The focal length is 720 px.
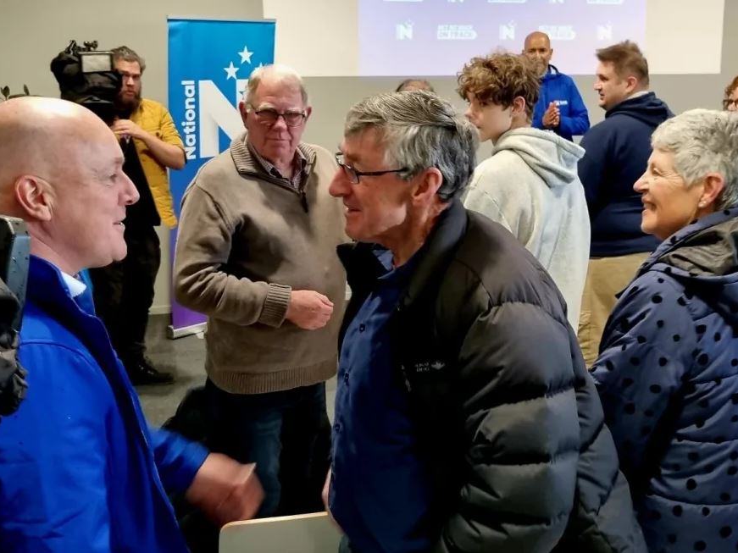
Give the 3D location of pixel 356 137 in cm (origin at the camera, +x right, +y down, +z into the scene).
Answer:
(-2, -23, 121)

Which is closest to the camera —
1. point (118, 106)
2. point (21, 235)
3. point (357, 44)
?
point (21, 235)

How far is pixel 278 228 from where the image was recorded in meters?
1.88

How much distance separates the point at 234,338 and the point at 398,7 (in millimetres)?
3464

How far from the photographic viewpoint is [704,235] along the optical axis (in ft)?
4.46

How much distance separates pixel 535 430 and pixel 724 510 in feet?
1.85

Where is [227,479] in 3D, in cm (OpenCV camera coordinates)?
(-25, 36, 128)

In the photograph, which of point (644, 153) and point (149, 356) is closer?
point (644, 153)

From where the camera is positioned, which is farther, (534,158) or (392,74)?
(392,74)

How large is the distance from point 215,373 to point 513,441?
1183 millimetres

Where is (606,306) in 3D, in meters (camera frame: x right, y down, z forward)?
(0.97, 0.12, 2.96)

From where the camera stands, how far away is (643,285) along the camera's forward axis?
1.33 metres

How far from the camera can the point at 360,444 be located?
116cm

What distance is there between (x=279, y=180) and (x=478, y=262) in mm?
950

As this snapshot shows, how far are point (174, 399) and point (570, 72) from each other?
3536 mm

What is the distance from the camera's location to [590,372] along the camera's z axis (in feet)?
4.36

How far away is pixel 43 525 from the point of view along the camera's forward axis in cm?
79

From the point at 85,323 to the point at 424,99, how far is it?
627 millimetres

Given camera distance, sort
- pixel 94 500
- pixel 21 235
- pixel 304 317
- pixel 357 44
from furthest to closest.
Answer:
pixel 357 44, pixel 304 317, pixel 94 500, pixel 21 235

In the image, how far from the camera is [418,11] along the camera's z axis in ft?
15.7

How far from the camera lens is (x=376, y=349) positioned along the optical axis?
3.75 ft

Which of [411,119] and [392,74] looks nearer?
[411,119]

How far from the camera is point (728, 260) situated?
1.29m
